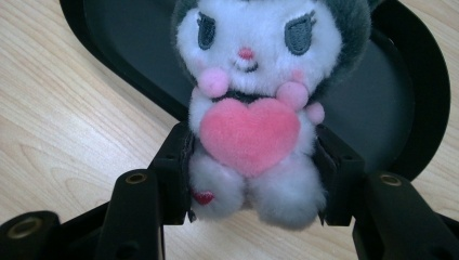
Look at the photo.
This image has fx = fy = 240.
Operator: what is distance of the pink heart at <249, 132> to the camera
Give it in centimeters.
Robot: I'd say 6.1 cm.
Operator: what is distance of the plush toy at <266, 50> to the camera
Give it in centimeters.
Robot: I'd say 6.2 cm.
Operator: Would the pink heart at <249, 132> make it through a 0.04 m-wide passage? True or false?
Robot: true
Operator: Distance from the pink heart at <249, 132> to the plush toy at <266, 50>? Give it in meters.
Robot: Roughly 0.022 m in a straight line.
